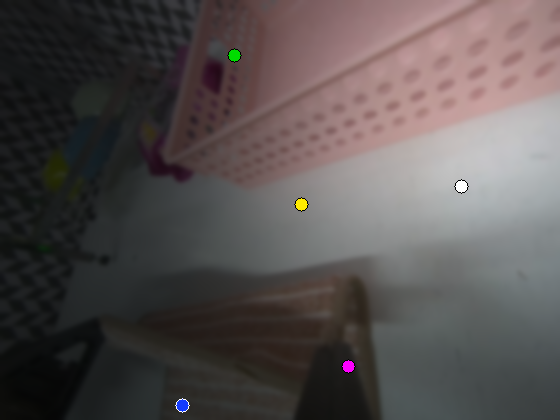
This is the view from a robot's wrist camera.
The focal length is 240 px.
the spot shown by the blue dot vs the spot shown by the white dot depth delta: 3.4 inches
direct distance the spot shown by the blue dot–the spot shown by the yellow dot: 7.8 inches
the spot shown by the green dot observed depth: 11.2 inches
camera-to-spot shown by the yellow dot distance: 8.0 inches
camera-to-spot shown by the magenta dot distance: 2.8 inches
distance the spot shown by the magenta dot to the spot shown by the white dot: 4.8 inches
